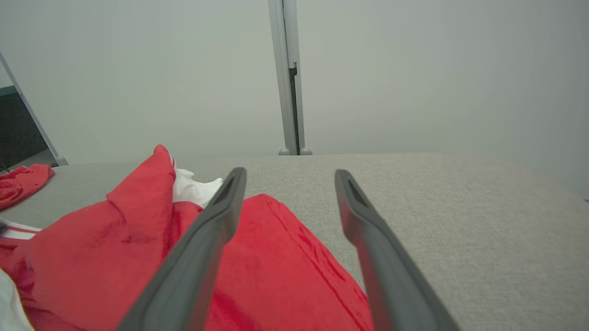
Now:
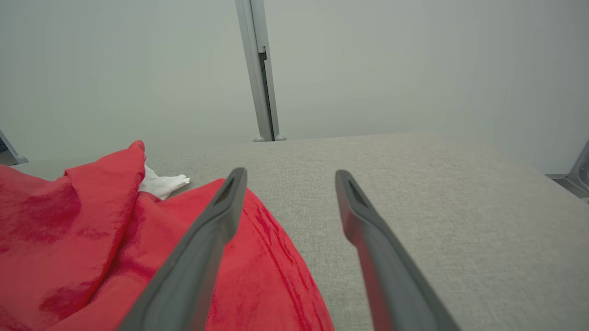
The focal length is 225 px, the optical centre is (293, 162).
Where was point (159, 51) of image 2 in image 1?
[195, 65]
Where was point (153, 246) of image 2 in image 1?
hidden
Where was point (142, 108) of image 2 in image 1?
[175, 117]
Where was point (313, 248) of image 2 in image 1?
[352, 269]
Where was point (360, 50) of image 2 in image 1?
[391, 67]
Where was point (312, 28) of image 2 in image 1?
[343, 46]
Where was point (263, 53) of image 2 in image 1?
[294, 69]
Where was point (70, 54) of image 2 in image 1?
[114, 65]
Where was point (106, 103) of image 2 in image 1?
[142, 112]
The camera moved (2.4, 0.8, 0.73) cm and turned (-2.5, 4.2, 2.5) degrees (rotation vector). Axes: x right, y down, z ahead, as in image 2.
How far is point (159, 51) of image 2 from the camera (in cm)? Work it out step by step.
In image 1: (195, 65)
Lens distortion: small
Without the rotation = (195, 65) rotated by (2.5, -4.2, -2.5) degrees = (168, 54)
Parallax in x = 168 - 159 = 9 px, too small to triangulate
Depth ≈ 60.1 cm
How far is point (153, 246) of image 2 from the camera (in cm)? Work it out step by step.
In image 1: hidden, so can't triangulate
Depth ≈ 19.0 cm
